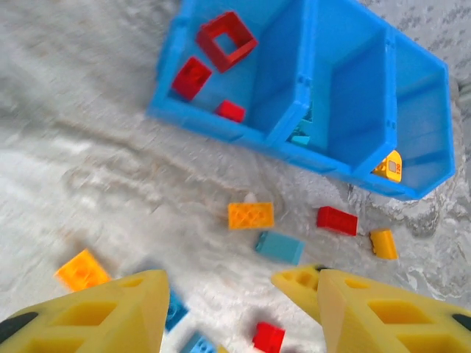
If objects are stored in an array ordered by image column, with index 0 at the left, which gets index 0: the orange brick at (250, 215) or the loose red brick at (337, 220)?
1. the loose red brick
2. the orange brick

2

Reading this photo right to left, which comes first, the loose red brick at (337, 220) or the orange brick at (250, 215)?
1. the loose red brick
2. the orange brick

1

